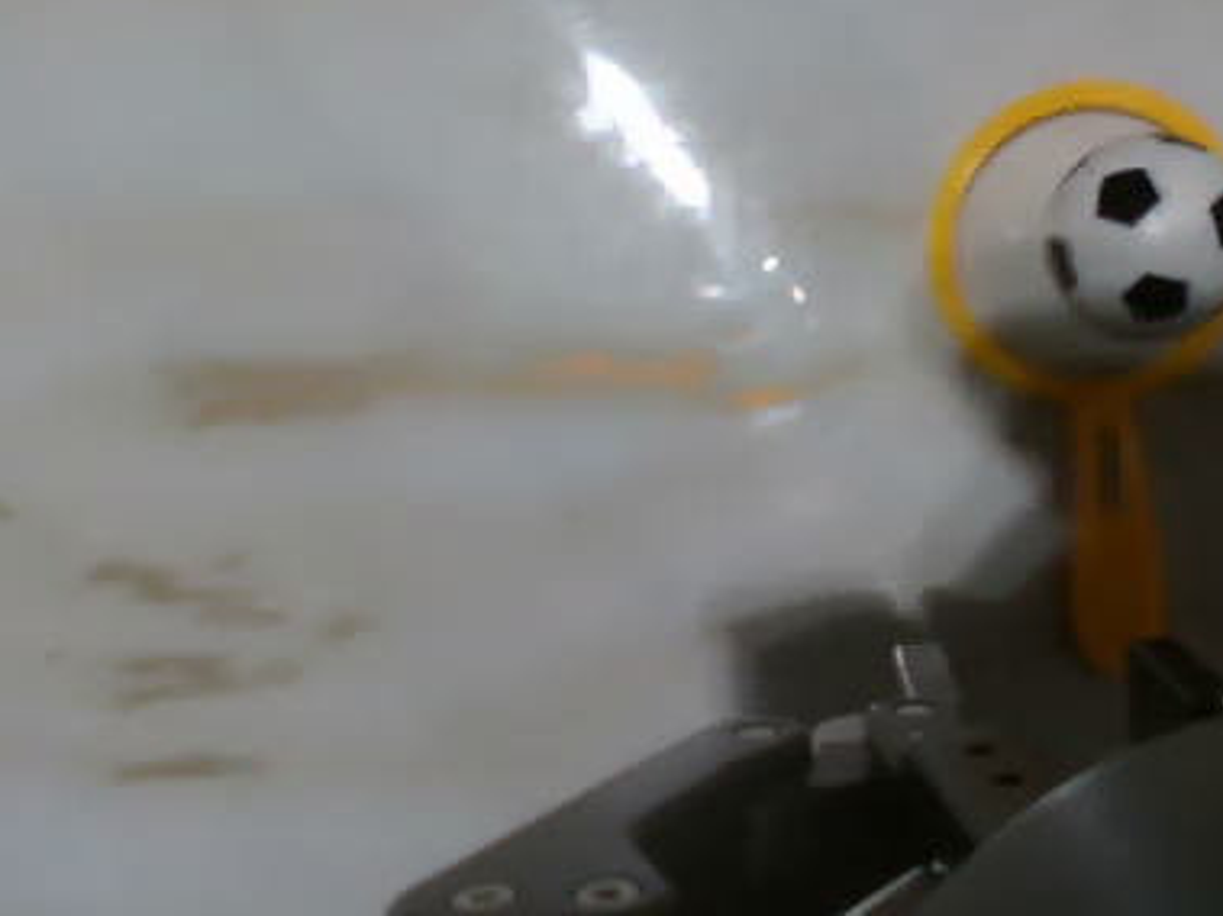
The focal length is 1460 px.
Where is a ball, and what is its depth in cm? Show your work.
Position in the image: (1150, 220)
Edge pixels: (1150, 137), (1150, 337)
Apparent size = 337 − 137 = 200 px
True size ≈ 3.5 cm
Depth = focal length × true size / apparent size = 1460 × 3.5 / 200 = 25.6 cm
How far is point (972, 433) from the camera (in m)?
0.277
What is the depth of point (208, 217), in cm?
27.3
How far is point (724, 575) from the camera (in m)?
0.279
